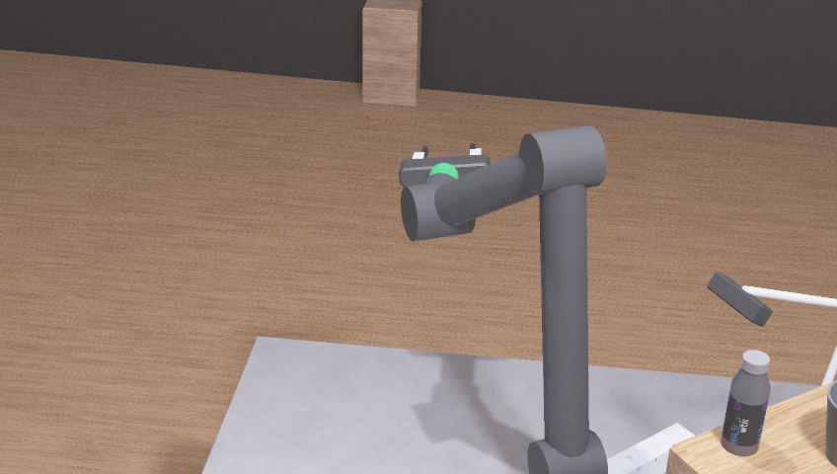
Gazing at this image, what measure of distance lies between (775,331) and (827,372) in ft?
5.751

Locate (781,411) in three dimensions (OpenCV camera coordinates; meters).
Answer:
(0.448, 0.215, 1.539)

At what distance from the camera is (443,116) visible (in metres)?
4.629

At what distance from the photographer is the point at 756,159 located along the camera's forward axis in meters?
4.372

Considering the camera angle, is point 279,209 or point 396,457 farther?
point 279,209

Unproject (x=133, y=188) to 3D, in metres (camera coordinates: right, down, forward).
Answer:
(-0.933, -0.160, 4.087)

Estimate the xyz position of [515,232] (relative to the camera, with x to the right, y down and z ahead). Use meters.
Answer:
(0.303, -0.014, 3.890)

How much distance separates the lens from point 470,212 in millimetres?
1734

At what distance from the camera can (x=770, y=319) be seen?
3.499 metres

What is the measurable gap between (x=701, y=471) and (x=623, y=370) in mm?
681

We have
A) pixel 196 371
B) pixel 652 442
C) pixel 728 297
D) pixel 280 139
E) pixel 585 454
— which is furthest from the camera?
pixel 280 139

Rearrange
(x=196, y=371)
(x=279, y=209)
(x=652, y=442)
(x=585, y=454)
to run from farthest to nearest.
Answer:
(x=279, y=209)
(x=196, y=371)
(x=652, y=442)
(x=585, y=454)

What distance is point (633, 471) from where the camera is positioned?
1.832 meters

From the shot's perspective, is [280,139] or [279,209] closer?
[279,209]

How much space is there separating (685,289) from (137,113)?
2141 mm

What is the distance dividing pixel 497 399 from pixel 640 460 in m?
0.285

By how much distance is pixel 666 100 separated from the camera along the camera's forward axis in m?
4.685

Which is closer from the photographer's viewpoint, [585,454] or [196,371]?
[585,454]

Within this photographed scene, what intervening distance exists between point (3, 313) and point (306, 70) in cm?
183.1

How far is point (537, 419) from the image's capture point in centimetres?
199.8

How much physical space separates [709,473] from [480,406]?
63.4 centimetres

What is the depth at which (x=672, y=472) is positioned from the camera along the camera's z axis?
1479mm

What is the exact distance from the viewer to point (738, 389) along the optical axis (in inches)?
56.13
